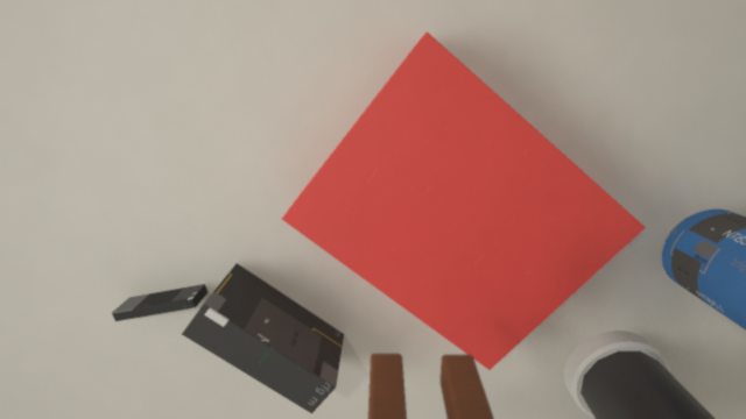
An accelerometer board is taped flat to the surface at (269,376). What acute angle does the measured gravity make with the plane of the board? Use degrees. 90
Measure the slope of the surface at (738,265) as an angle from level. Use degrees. 90
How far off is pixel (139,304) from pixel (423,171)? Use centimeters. 27.9
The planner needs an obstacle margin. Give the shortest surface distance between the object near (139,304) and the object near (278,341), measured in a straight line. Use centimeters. 1.0
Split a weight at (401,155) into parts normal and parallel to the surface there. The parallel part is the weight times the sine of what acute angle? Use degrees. 0
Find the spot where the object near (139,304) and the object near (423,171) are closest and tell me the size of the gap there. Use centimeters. 12.2
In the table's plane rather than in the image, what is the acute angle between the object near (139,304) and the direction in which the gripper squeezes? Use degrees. 12
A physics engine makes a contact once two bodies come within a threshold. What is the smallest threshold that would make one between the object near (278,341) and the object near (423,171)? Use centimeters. 8.2
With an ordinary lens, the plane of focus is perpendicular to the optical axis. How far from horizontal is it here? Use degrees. 18
